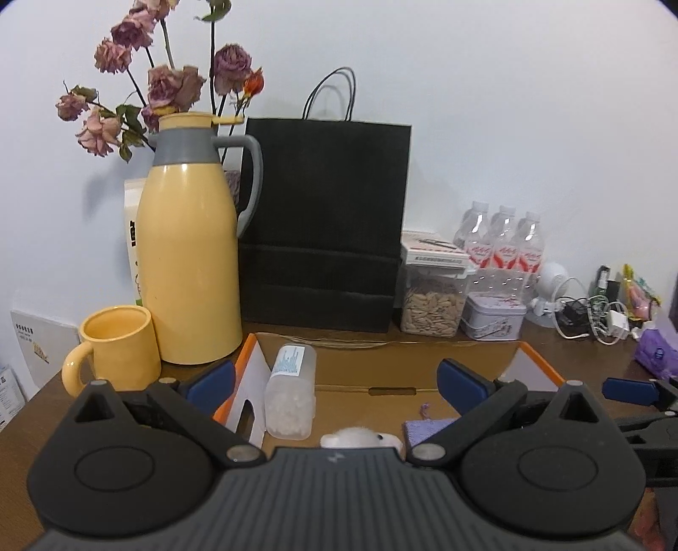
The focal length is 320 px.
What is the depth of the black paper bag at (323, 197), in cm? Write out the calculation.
Actual size ≈ 32.3 cm
Edges: (314, 327), (329, 121)
Apparent size = √((329 - 314)² + (327 - 121)²) = 207 px
Distance from the camera = focal length · actual size / apparent size = 320 · 32.3 / 207 = 49.9 cm
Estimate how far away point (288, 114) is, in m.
0.51
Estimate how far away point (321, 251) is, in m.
0.48
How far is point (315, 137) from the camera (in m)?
0.43
